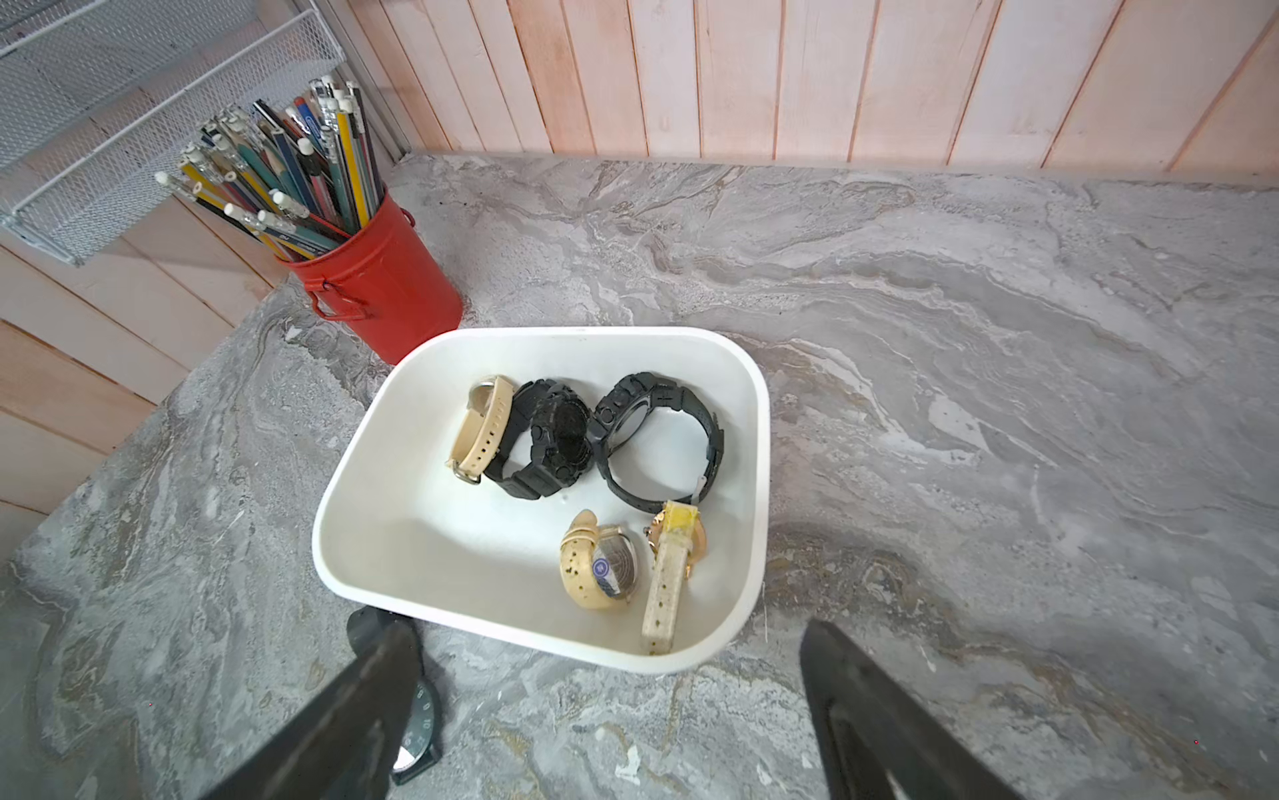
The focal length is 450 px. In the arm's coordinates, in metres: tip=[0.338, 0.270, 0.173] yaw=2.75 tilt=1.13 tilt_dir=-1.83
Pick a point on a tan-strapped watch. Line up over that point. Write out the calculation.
Tan-strapped watch: pixel (480, 428)
Where the gripper would land: (703, 711)
Error right in the image ≈ -0.130 m
Error up in the image ≈ 0.150 m
Image right, in the arm's axes = (cos(yaw), sin(yaw)) = (cos(2.75), sin(2.75)) = (-0.924, 0.382)
Image up, in the arm's axes = (-sin(yaw), cos(yaw)) = (-0.382, -0.924)
Move = error right × image right + error up × image up = -0.130 × (-0.924, 0.382) + 0.150 × (-0.382, -0.924) = (0.063, -0.188) m
New position = tip + move = (0.338, 0.270) + (0.063, -0.188) = (0.401, 0.082) m
Distance to move = √(0.063² + (-0.188)²) = 0.198 m
Lined up to begin with (within 0.02 m)? 0.198 ≥ 0.02, so no
